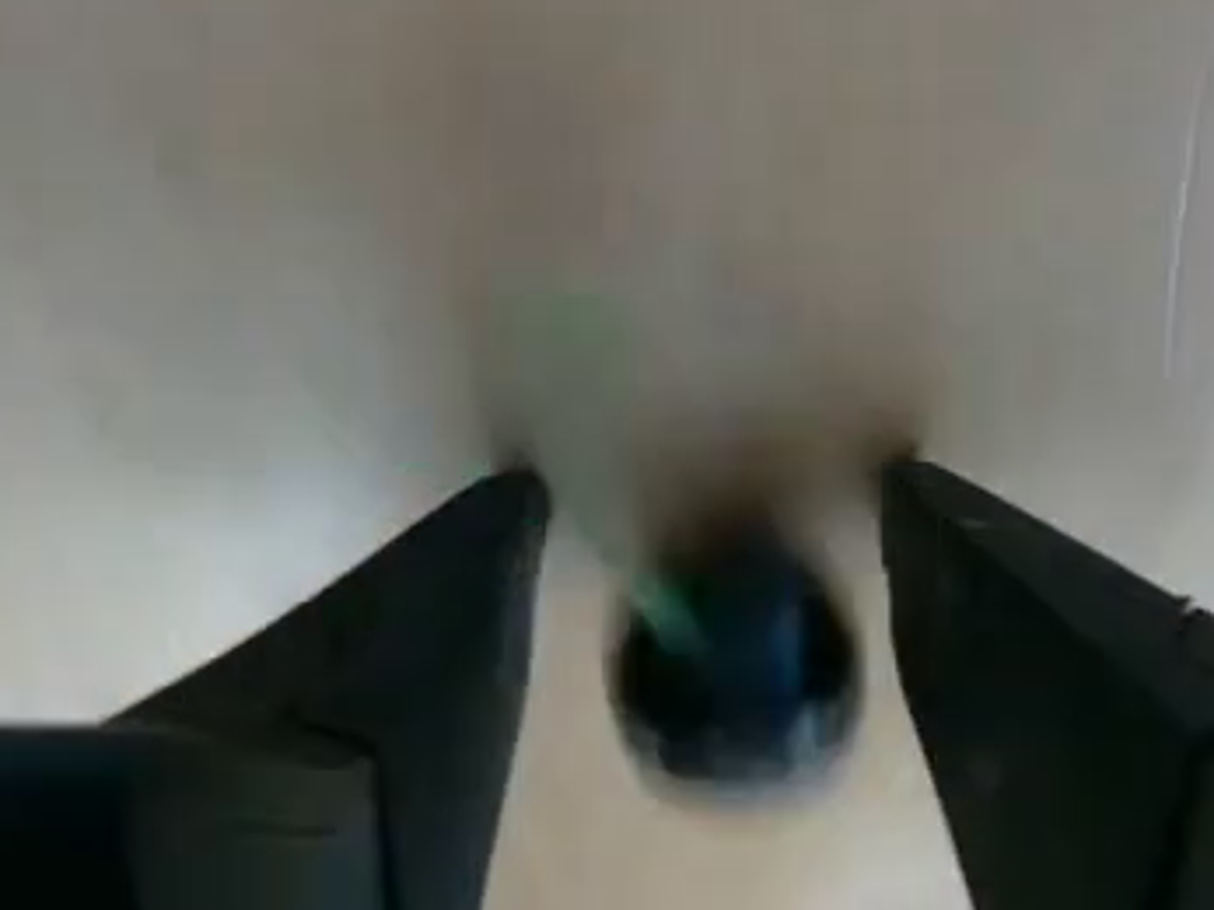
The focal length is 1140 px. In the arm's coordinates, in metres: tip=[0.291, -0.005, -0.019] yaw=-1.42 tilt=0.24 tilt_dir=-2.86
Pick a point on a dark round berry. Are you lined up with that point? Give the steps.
Dark round berry: pixel (732, 659)
Spot straight below the gripper: (712, 487)
Gap right in the image ~ 0.002 m
Gap up in the image ~ -0.020 m
Image right, in the arm's axes = (cos(yaw), sin(yaw)) = (cos(-1.42), sin(-1.42)) = (0.150, -0.989)
Image up, in the arm's axes = (-sin(yaw), cos(yaw)) = (0.989, 0.150)
Move = gap right * image right + gap up * image up = 0.002 * (0.150, -0.989) + (-0.020) * (0.989, 0.150) = (-0.019, -0.005) m
Target = tip + move = (0.291, -0.005) + (-0.019, -0.005) = (0.272, -0.010) m
Distance to move = sqrt((-0.019)**2 + (-0.005)**2) = 0.01965 m
Lined up (within 0.02 m)? 0.01965 < 0.02, so yes
